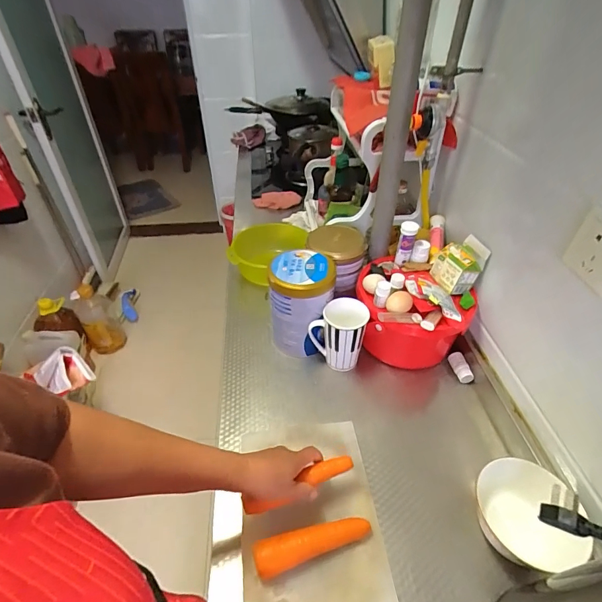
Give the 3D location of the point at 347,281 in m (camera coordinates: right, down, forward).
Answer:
(0.101, -0.042, 0.815)

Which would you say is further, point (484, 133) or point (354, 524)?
point (484, 133)

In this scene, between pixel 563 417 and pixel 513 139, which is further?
pixel 513 139

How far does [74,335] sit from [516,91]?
5.685 feet

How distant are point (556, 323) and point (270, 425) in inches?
21.08

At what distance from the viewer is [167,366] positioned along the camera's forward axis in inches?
74.03

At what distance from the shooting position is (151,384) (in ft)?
6.063

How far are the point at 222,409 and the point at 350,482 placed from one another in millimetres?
266

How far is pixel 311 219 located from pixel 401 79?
2.184 ft

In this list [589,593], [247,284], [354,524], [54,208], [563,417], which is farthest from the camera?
[54,208]

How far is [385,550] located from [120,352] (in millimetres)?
1718

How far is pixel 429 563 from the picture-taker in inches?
20.44

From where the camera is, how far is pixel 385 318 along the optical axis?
66.5 cm

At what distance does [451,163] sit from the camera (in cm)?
83.3

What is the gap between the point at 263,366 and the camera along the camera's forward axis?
77.3 centimetres

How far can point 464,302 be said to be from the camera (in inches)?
28.07

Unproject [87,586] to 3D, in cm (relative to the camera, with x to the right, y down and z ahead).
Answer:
(-11.3, 15.1, 19.9)

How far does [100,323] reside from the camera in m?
1.775

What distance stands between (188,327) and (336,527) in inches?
61.62

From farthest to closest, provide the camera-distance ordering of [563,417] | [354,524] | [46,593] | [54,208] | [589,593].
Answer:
[54,208] → [563,417] → [354,524] → [589,593] → [46,593]

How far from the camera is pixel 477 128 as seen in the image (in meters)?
0.743

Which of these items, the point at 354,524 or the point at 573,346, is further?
the point at 573,346

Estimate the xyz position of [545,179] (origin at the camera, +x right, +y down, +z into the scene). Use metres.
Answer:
(0.449, -0.223, 0.689)
